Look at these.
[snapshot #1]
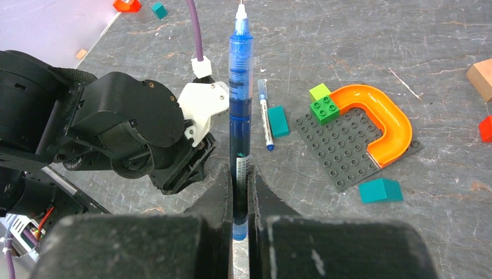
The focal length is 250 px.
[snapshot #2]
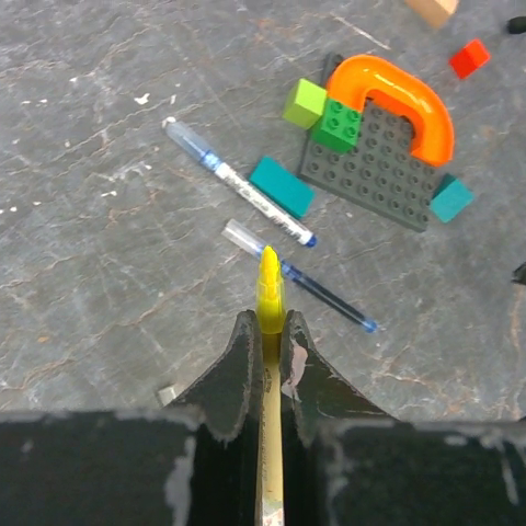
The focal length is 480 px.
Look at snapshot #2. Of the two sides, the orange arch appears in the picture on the right.
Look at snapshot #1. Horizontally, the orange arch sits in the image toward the right.
